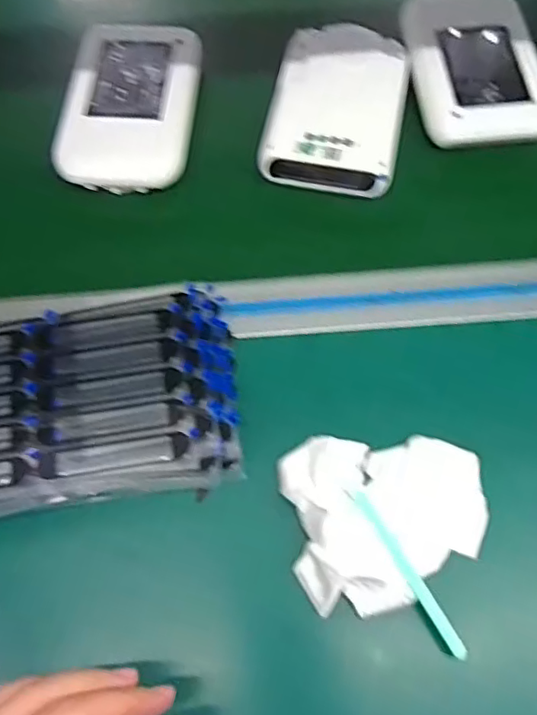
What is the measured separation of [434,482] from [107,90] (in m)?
0.367

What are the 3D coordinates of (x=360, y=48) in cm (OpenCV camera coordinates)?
(7.3, -24.5, 48.5)

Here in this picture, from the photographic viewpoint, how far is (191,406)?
331 mm

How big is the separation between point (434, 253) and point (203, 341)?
0.319 metres

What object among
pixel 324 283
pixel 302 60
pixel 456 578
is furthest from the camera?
pixel 456 578

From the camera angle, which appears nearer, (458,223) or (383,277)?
(383,277)

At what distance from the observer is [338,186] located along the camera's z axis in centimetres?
44.3

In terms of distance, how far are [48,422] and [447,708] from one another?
417 millimetres

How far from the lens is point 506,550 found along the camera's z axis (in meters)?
0.525

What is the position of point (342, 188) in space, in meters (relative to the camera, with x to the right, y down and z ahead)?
(0.054, -0.123, 0.445)

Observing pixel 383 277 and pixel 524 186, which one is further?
pixel 524 186

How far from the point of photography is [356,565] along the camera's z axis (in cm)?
31.9

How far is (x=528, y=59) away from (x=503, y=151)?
0.260 ft

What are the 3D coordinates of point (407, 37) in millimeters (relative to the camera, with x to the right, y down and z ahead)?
(111, -256, 491)

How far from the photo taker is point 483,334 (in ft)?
1.378

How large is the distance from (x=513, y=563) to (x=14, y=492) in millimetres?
409

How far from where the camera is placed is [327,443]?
14.39 inches

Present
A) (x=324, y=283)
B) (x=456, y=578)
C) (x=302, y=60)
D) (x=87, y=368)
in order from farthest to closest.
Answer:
(x=456, y=578) > (x=302, y=60) > (x=324, y=283) > (x=87, y=368)

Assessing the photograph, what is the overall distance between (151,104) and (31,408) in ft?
0.814

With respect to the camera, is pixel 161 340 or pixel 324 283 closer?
pixel 161 340

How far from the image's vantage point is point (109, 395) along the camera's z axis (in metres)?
0.332

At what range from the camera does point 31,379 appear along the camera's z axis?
0.334 m

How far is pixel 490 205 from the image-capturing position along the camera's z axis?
0.558 metres
